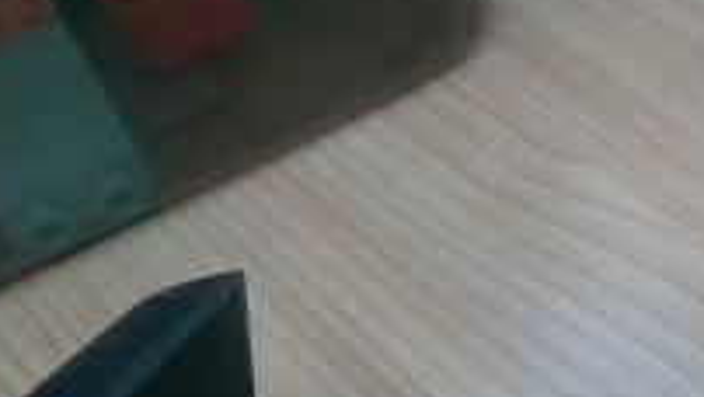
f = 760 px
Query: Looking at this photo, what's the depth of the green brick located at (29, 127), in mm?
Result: About 162 mm
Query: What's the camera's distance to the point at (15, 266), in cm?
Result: About 17.9 cm
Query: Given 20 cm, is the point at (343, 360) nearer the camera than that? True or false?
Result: True
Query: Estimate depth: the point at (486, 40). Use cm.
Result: About 21.4 cm
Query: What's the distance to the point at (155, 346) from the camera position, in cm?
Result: About 7.7 cm
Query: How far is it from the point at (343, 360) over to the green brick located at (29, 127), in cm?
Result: About 7.6 cm
